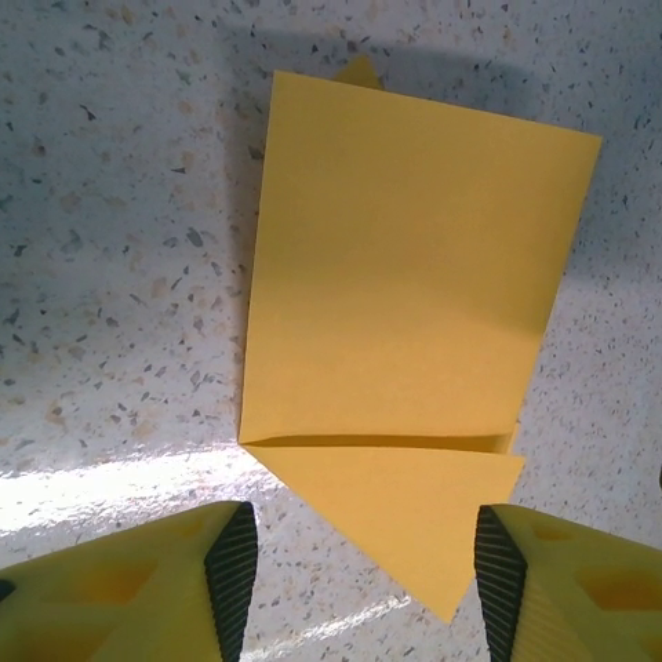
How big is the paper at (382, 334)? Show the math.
True span ≈ 13.0 cm
Edges: (335, 528), (439, 102)
Apparent span = √((439 - 335)² + (528 - 102)²) = 439 px
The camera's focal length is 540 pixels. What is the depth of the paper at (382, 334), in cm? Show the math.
Distance = focal length · true span / apparent span = 540 · 13.0 / 439 = 16.0 cm
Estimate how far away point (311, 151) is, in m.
0.128
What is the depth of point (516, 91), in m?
0.182
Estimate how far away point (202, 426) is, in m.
0.144
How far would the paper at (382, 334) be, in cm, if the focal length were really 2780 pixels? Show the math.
Distance = focal length · true span / apparent span = 2780 · 13.0 / 439 = 82.3 cm
